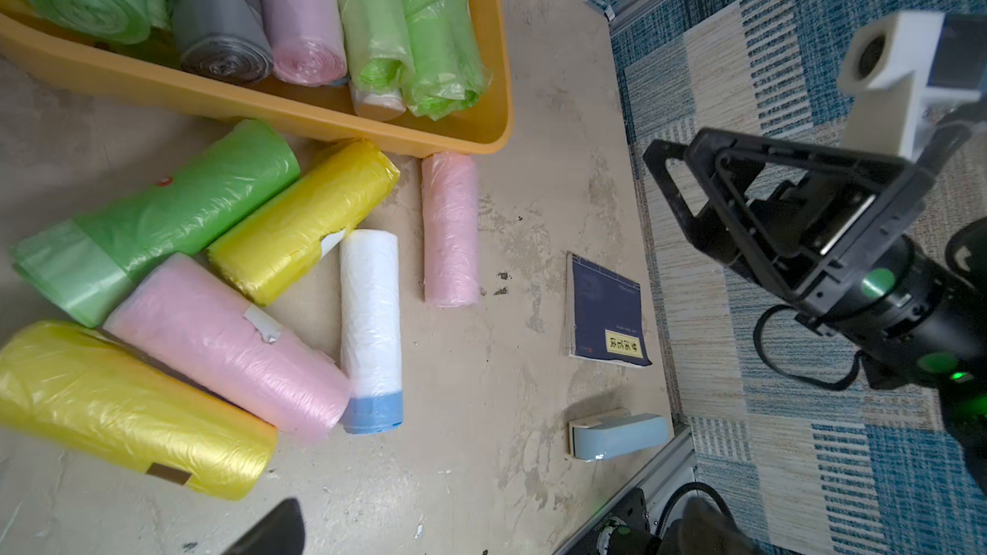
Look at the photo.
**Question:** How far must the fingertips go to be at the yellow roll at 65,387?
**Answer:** About 219 millimetres straight-line.

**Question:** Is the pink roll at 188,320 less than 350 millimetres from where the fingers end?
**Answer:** Yep

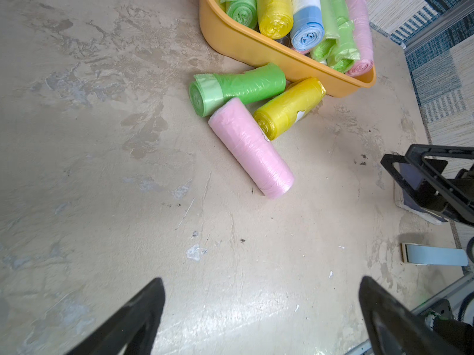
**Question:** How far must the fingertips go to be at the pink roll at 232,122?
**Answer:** About 191 millimetres straight-line.

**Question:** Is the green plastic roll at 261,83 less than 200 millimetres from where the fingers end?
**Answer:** Nope

